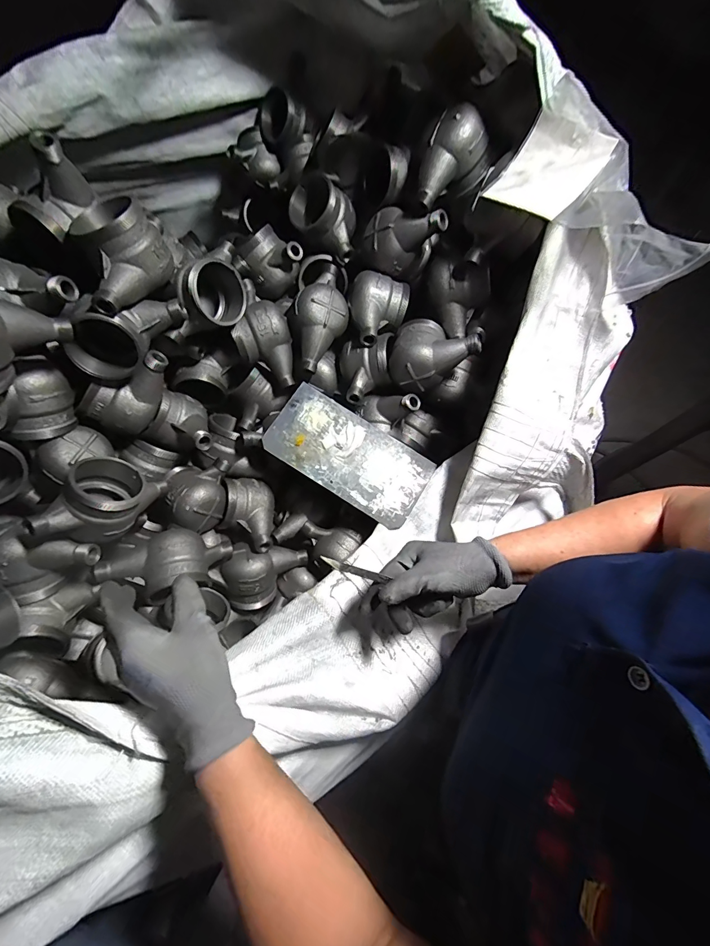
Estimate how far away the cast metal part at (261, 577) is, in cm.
59.5
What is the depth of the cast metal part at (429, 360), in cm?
55.9
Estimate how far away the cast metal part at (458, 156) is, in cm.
50.9
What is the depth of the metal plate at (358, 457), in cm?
57.1
